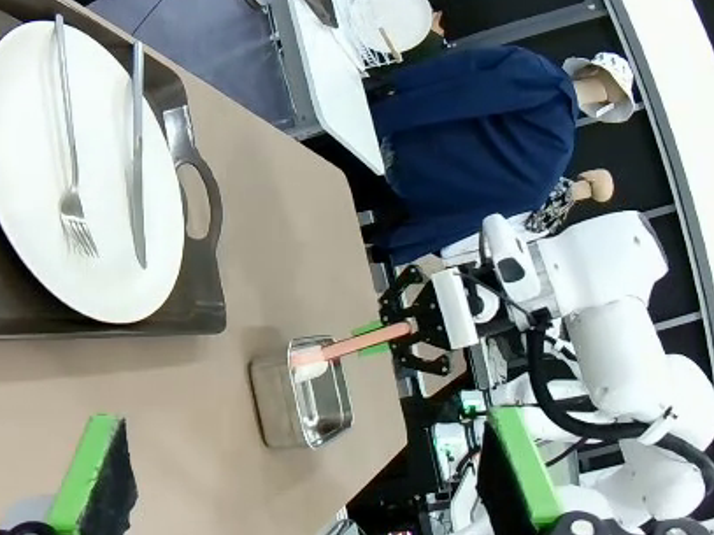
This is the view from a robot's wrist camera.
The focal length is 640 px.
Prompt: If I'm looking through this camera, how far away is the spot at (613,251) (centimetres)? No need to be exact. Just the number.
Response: 64

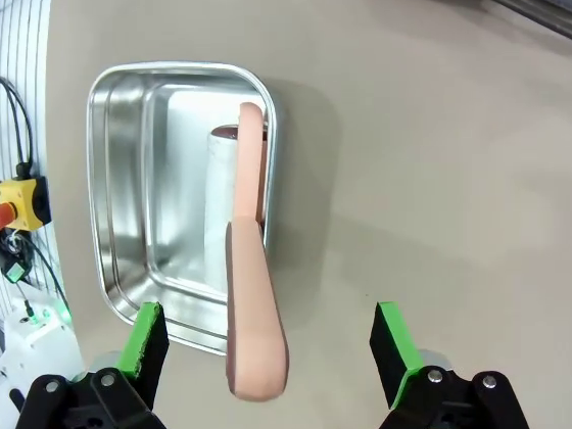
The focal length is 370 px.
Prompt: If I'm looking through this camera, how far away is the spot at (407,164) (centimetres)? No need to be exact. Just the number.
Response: 22

